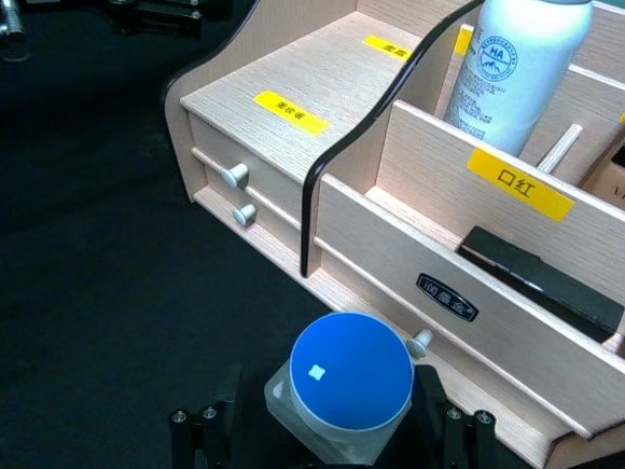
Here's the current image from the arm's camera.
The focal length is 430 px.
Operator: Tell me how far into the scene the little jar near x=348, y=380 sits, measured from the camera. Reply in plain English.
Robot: In this image, the depth of the little jar near x=348, y=380 is roughly 17.8 centimeters.
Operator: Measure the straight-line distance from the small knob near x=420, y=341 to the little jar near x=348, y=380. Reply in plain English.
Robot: The Euclidean distance from the small knob near x=420, y=341 to the little jar near x=348, y=380 measures 6.3 centimeters.
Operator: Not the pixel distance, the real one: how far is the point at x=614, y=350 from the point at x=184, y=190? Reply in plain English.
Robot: Between the point at x=614, y=350 and the point at x=184, y=190, the distance is 27.0 centimeters.
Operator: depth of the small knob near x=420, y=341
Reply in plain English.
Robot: The estimated depth of the small knob near x=420, y=341 from the camera is 22.4 centimeters.
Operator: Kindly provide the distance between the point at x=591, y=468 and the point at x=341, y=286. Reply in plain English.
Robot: The estimated distance from the point at x=341, y=286 to the point at x=591, y=468 is 14.8 centimeters.
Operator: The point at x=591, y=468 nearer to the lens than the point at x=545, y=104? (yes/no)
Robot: yes
